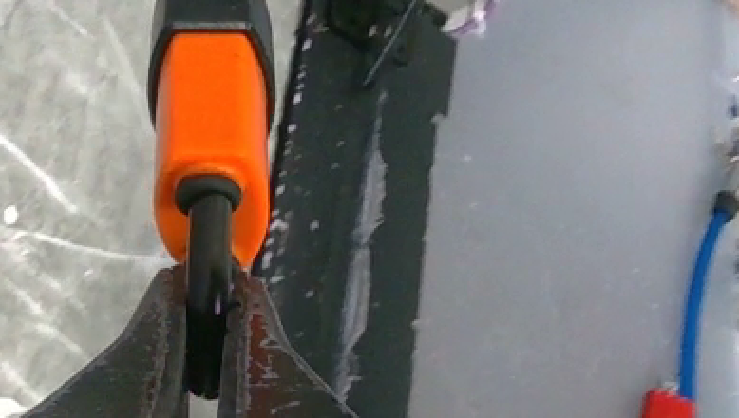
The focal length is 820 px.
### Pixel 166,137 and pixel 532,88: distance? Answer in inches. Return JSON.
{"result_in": 22.0}

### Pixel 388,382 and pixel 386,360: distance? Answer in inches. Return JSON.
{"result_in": 0.5}

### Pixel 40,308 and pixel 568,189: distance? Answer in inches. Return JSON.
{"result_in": 16.8}

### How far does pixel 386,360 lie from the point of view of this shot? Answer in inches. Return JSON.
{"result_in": 19.5}

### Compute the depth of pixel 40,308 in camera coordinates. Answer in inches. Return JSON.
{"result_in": 14.5}

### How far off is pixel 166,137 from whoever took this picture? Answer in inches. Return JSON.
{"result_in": 5.1}

